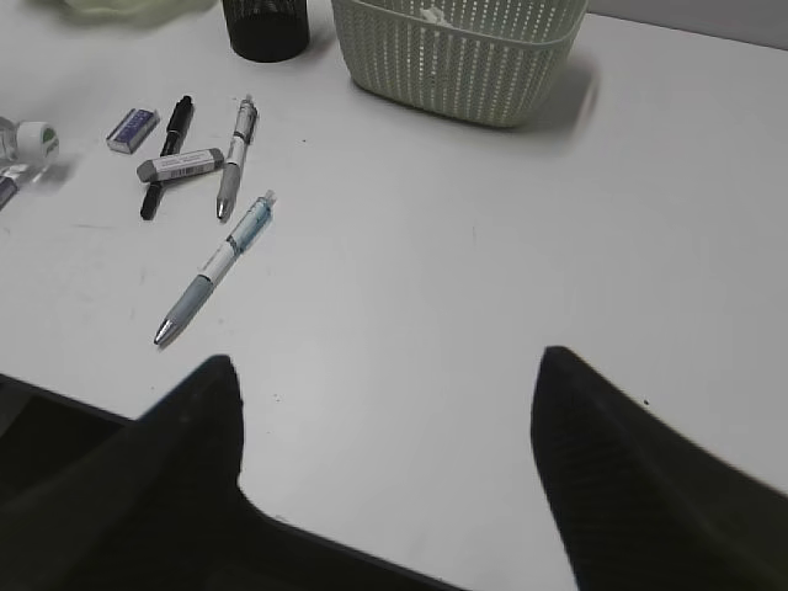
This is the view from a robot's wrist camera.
Q1. Which direction and how far sideways to align the fingertips with the basket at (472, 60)?
A1. Right by 0.070 metres

Q2. What's the left-right separation from the fingertips to the pen at (253, 222)?
A2. Left by 0.094 metres

Q3. What is the forward (approach-axis) distance from the jaw tips to the basket?
A3. 0.389 metres

Q4. how far ahead along the gripper direction is the pen at (253, 222)
A4. 0.318 metres

